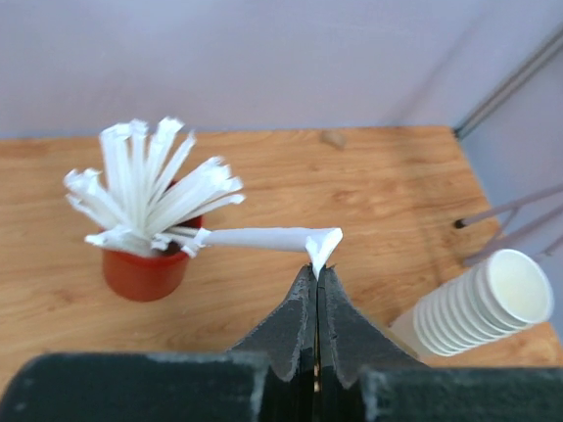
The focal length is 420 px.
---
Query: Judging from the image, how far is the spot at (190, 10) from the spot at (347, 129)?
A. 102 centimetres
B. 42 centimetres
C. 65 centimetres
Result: B.
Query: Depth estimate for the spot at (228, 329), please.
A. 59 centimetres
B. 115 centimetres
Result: A.
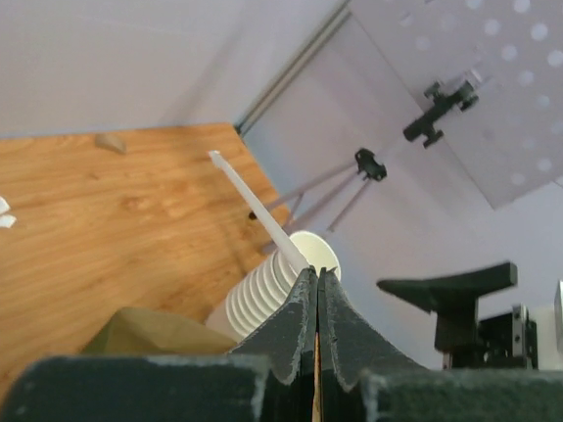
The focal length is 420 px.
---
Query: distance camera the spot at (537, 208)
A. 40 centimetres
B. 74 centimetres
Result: B.
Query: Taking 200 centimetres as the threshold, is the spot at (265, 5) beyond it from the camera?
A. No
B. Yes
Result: A.
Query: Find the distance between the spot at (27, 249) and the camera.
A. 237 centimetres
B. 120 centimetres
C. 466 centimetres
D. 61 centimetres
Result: D.
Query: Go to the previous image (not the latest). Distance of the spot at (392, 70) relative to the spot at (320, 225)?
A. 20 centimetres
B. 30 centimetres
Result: B.
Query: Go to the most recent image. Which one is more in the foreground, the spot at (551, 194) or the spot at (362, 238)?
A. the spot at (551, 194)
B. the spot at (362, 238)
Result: A.
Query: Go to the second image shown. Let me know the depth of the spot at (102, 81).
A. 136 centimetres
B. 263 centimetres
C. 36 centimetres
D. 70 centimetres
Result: D.
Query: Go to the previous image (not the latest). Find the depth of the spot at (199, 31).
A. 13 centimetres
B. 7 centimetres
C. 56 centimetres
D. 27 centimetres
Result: C.
